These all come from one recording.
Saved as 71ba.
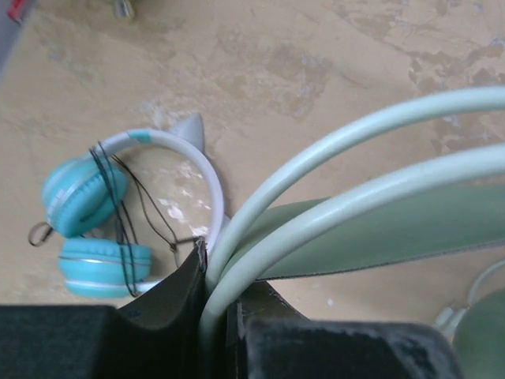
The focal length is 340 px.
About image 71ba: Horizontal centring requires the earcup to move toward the right.
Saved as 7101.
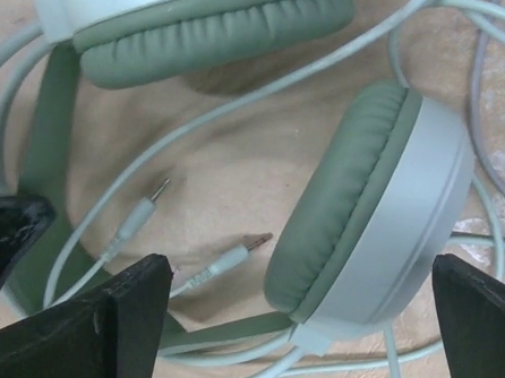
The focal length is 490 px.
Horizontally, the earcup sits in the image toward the right.
